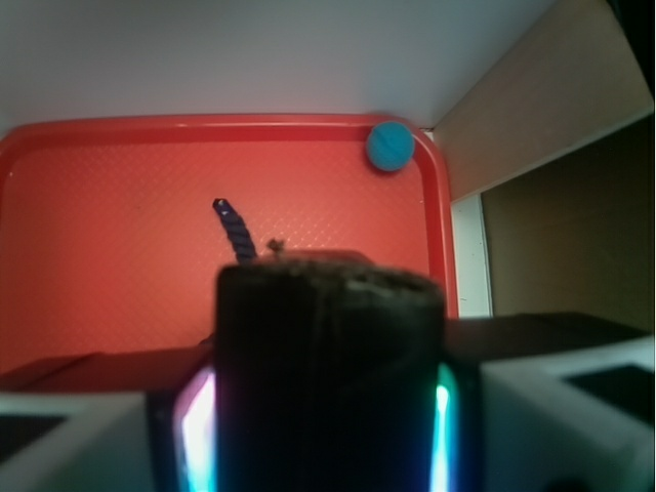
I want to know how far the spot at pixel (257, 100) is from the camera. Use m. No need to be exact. 0.26 m
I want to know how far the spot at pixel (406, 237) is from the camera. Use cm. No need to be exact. 29 cm
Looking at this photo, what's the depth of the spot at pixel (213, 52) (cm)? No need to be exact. 21 cm
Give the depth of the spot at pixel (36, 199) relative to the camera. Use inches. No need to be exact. 11 in
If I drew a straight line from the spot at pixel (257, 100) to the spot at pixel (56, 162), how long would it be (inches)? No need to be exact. 7 in
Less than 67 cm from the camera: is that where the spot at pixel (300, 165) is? Yes
